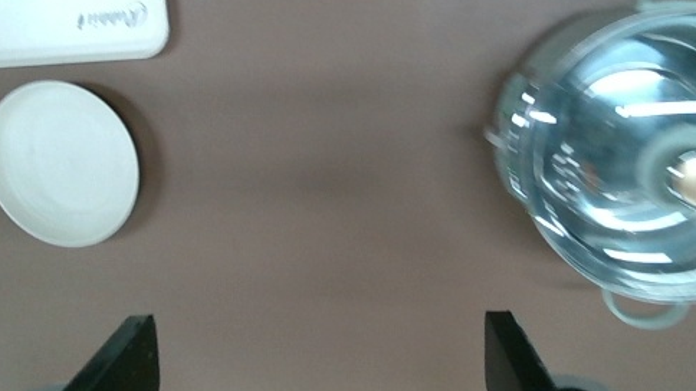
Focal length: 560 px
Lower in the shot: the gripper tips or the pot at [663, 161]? the gripper tips
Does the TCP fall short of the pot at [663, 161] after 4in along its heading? yes
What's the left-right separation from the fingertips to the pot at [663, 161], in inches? right by 9.3in
